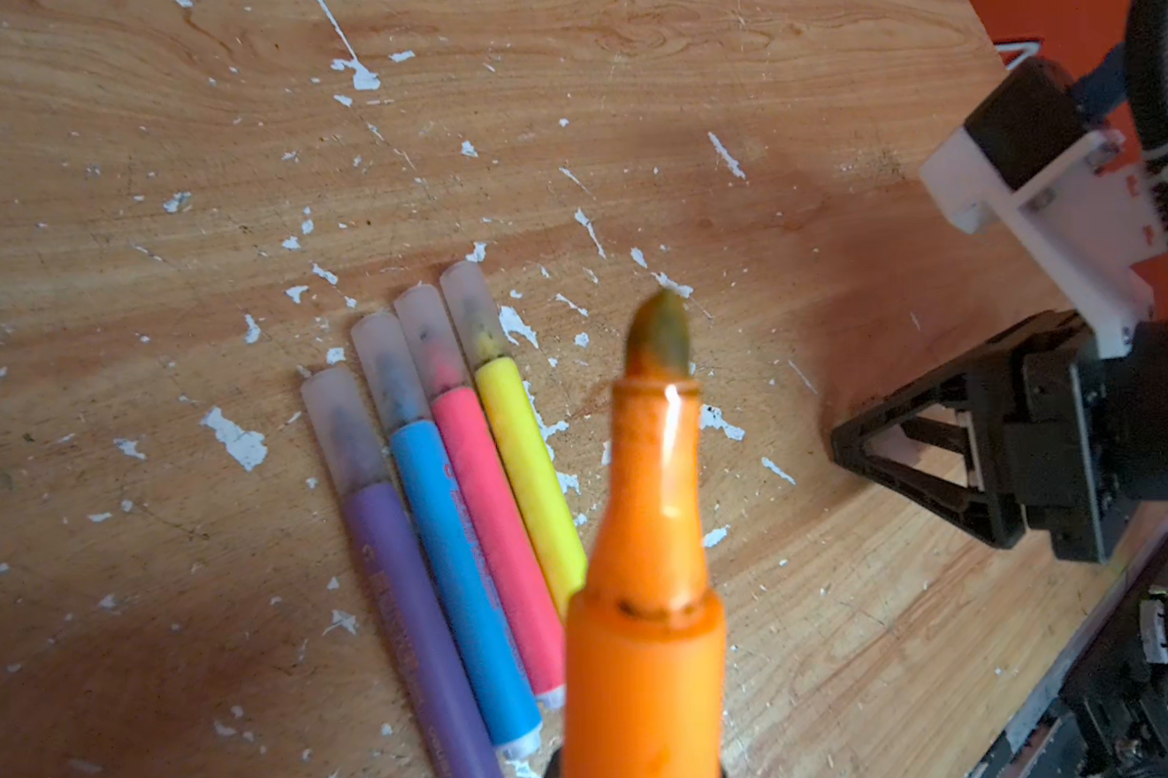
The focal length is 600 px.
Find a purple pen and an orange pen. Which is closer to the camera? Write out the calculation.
Purple pen: pixel (385, 541), depth ≈ 17.2 cm
Orange pen: pixel (644, 626), depth ≈ 4.9 cm
Compare the depths: 4.9 < 17.2
Answer: orange pen
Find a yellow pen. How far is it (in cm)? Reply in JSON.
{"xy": [531, 475], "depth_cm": 19.9}
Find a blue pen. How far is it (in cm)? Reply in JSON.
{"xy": [378, 339], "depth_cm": 19.0}
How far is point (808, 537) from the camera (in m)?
0.258
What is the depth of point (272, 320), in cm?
18.8
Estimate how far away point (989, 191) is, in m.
0.205
